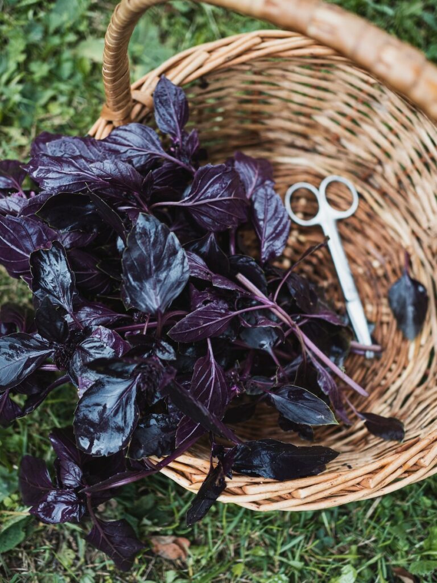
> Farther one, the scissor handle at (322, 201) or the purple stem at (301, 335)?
the scissor handle
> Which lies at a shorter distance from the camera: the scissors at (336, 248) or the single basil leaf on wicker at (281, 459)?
the single basil leaf on wicker
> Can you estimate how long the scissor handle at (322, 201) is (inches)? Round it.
~2 inches
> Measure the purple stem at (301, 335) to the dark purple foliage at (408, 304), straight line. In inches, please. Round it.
~4 inches
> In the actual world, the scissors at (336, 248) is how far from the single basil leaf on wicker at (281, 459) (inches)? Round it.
~8 inches
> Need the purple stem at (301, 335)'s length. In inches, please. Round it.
~5 inches
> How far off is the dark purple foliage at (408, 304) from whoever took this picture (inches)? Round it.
~24 inches
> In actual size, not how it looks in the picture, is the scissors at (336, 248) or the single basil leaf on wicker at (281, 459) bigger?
the scissors
